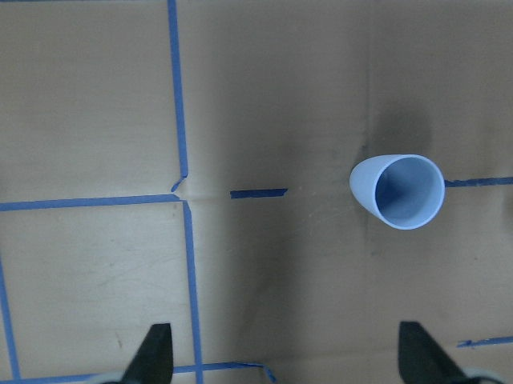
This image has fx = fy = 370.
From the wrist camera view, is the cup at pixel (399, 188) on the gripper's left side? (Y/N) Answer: N
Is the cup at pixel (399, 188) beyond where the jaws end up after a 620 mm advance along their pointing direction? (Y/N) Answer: N
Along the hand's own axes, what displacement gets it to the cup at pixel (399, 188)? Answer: right by 164 mm, up by 32 mm, forward by 308 mm
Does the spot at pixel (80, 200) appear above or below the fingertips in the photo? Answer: above
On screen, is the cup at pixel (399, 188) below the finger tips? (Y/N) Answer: N
